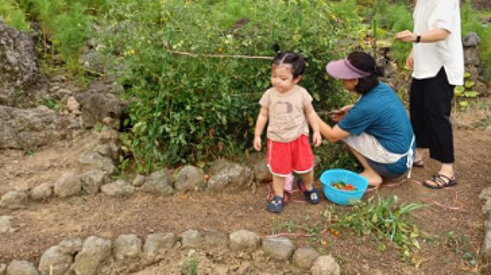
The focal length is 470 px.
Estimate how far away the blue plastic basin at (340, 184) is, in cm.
298.0
